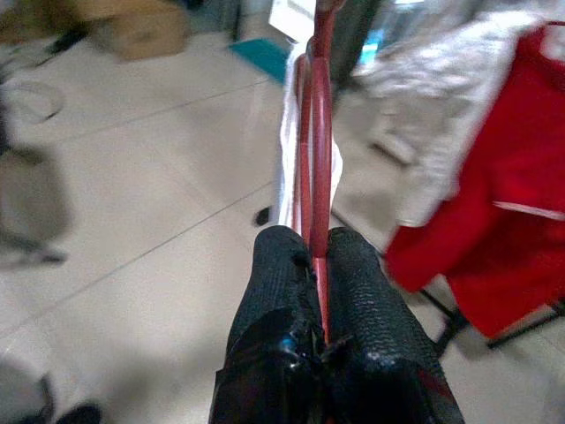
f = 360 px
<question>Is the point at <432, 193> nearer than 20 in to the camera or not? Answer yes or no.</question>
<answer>No</answer>
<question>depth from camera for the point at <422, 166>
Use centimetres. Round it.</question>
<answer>Approx. 75 cm</answer>
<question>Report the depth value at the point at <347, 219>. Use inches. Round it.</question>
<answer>Approx. 48 in</answer>
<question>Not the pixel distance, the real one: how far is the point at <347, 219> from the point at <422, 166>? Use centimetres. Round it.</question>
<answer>Approx. 49 cm</answer>
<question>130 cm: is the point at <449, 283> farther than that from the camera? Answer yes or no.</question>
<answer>No</answer>
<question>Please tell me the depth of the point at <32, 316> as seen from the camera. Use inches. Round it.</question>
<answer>Approx. 32 in</answer>
